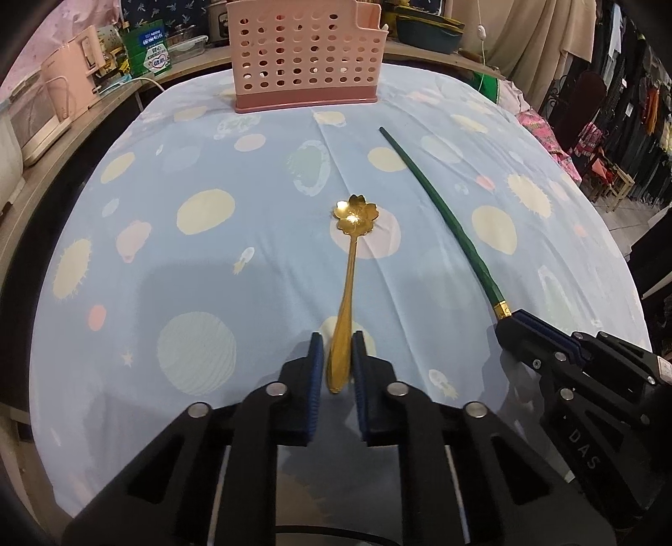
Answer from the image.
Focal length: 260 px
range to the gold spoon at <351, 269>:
14.8 centimetres
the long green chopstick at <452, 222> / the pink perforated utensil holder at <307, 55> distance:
23.7 centimetres
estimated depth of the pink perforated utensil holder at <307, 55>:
20.8 centimetres
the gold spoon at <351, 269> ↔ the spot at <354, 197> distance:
5.3 centimetres
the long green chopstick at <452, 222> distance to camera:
17.0 centimetres
